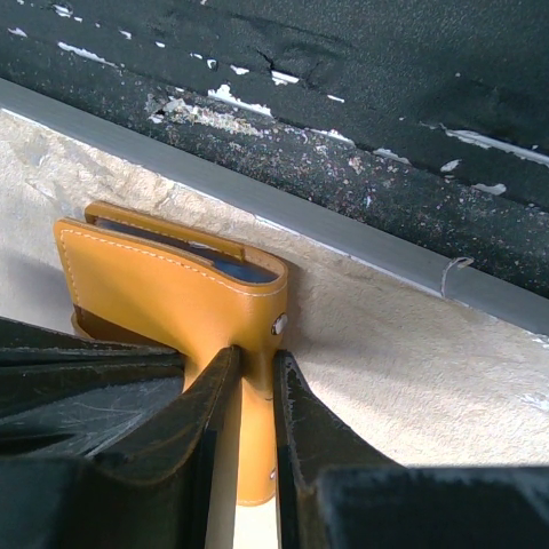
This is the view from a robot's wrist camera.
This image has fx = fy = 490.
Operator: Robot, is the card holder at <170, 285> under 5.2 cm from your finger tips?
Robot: yes
